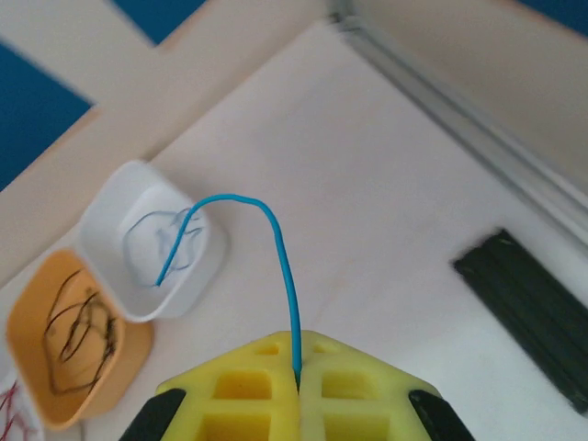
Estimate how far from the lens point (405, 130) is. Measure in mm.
440 millimetres

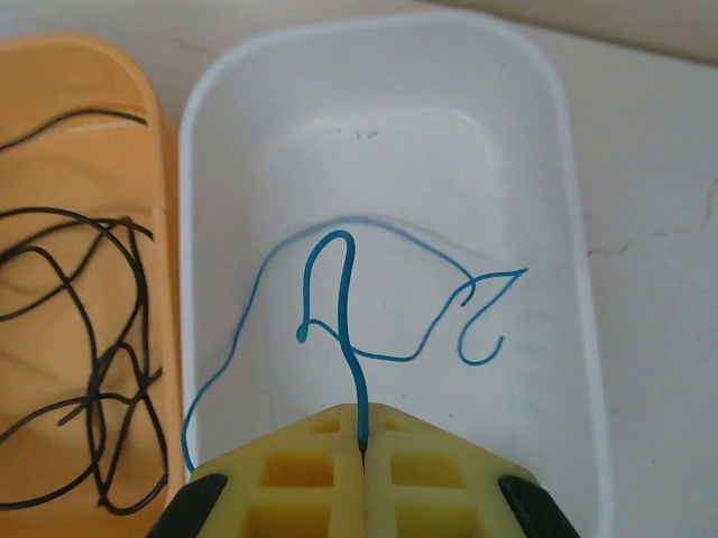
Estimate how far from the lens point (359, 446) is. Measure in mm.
72 millimetres

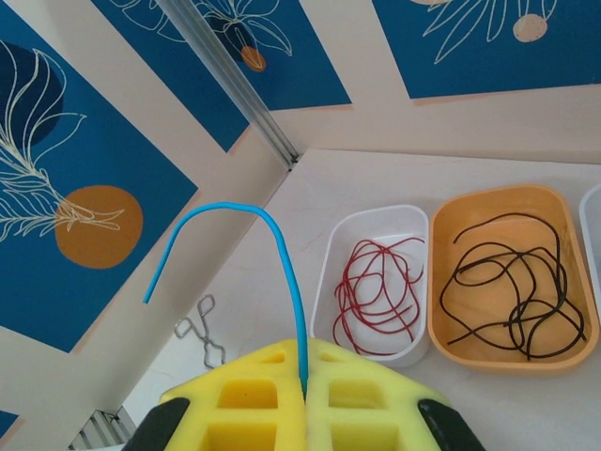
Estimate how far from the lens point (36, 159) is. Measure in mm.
610 millimetres

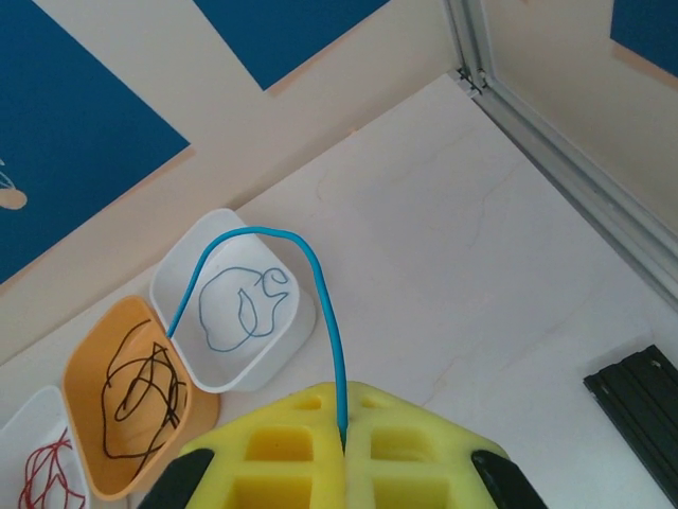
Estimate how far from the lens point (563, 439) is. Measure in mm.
341 millimetres

